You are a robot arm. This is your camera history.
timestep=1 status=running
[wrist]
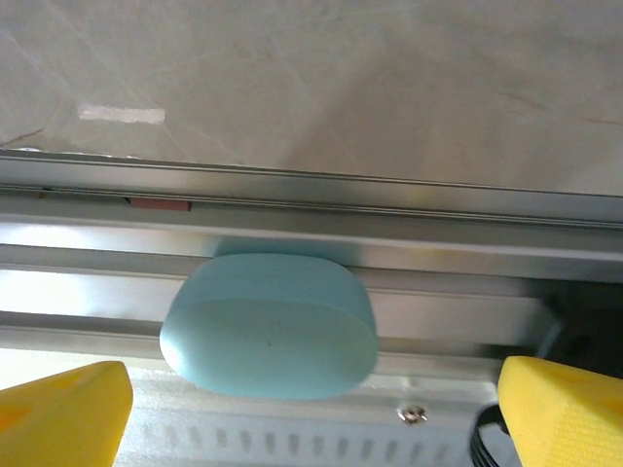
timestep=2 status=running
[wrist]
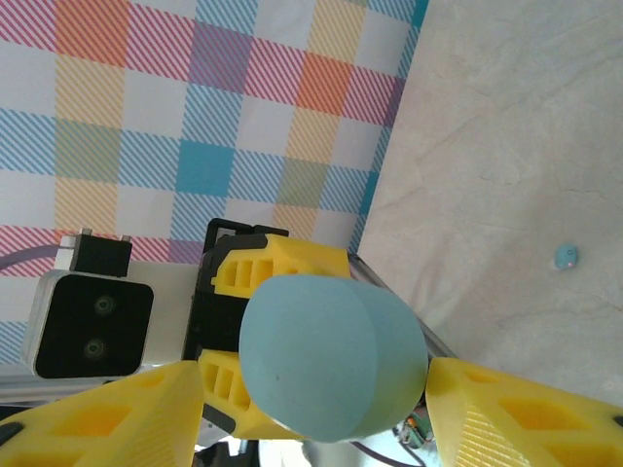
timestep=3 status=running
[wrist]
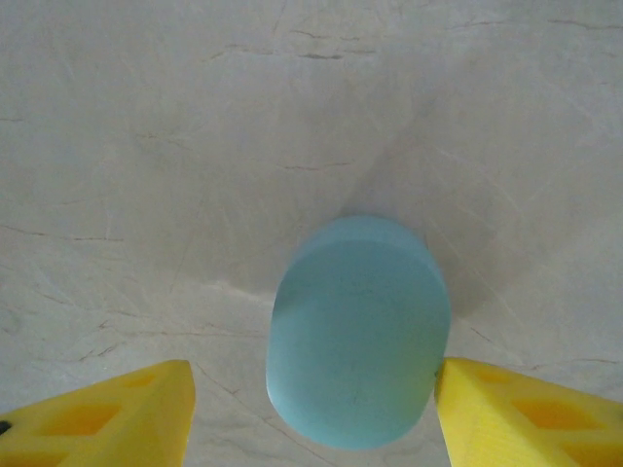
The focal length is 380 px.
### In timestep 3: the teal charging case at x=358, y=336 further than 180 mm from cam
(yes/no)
no

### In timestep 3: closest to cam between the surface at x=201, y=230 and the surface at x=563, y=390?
surface at x=563, y=390

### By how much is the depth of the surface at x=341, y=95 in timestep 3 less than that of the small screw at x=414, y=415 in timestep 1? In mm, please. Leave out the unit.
54

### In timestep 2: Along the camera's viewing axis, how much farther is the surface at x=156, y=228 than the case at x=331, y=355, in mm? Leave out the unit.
563

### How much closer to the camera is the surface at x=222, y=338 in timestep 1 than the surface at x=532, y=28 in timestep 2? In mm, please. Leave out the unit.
309

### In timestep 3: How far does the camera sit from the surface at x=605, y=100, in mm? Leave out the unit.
85

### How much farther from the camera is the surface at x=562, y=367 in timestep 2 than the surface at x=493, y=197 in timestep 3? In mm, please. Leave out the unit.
254

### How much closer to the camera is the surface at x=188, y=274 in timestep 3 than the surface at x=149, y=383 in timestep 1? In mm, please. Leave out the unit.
32

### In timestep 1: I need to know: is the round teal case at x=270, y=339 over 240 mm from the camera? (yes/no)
no

